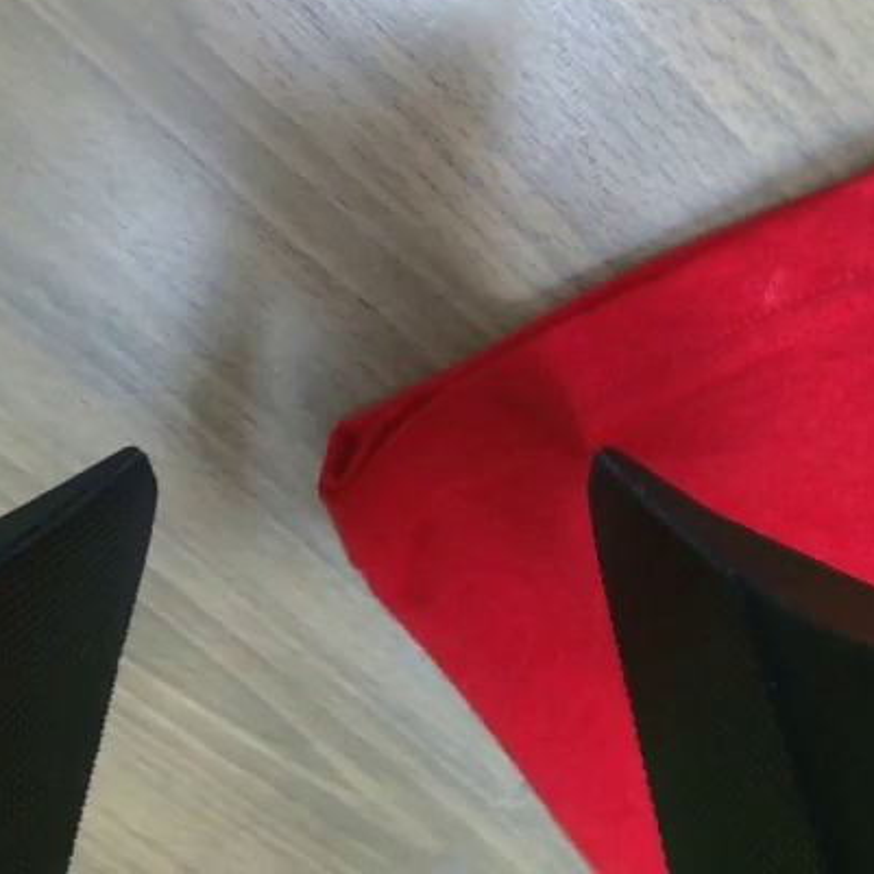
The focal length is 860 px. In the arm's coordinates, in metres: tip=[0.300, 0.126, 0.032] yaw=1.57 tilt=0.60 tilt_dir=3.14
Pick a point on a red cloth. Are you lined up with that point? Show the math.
Red cloth: pixel (859, 371)
Going straight down, the gripper lands at: (369, 432)
Offset right in the image ~ 0.093 m
Offset up in the image ~ 0.013 m
Image right, in the arm's axes = (cos(yaw), sin(yaw)) = (cos(1.57), sin(1.57)) = (0.001, 1.000)
Image up, in the arm's axes = (-sin(yaw), cos(yaw)) = (-1.000, 0.001)
Move = offset right * image right + offset up * image up = 0.093 * (0.001, 1.000) + 0.013 * (-1.000, 0.001) = (-0.013, 0.093) m
New position = tip + move = (0.300, 0.126) + (-0.013, 0.093) = (0.287, 0.219) m
Distance to move = sqrt((-0.013)**2 + 0.093**2) = 0.094 m
Lined up (within 0.02 m)? 0.094 >= 0.02, so no
